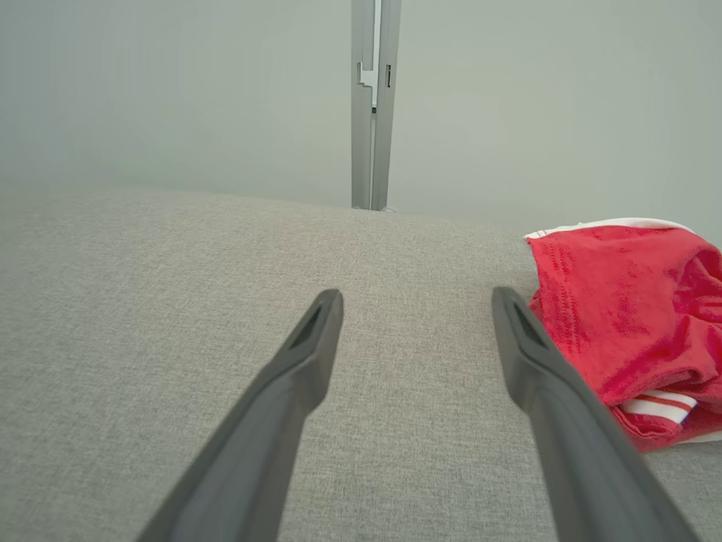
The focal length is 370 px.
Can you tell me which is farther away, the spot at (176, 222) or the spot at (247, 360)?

The spot at (176, 222).

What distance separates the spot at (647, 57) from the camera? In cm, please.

53.9 cm.

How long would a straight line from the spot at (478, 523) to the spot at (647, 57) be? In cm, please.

72.7 cm.

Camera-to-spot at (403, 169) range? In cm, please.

72.9 cm.

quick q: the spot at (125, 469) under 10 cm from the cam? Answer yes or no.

No.

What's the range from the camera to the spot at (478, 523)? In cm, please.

16.8 cm.

